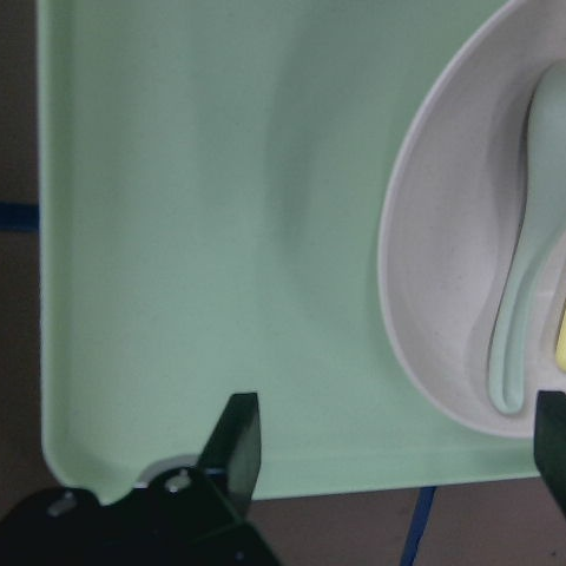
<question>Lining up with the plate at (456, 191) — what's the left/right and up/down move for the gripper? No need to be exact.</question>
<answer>Right 27 mm and up 60 mm.</answer>
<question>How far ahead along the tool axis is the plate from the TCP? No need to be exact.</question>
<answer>79 mm.</answer>
